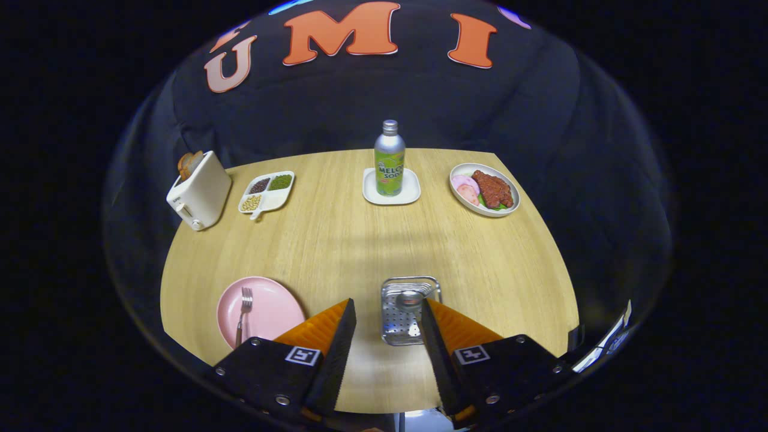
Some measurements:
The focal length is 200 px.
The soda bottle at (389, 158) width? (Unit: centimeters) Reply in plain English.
A gripper closing on the soda bottle at (389, 158) needs an opening of about 5.7 cm.
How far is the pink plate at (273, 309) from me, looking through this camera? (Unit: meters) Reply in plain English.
In this image, the depth of the pink plate at (273, 309) is roughly 0.276 m.
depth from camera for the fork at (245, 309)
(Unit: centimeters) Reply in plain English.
Seen from the camera, the fork at (245, 309) lies at a depth of 26.4 cm.
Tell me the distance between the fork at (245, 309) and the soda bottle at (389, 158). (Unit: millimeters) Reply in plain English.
The 3D distance between the fork at (245, 309) and the soda bottle at (389, 158) comes to 437 mm.
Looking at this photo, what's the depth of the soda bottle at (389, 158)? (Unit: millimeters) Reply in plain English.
The soda bottle at (389, 158) sits 353 mm from the camera.
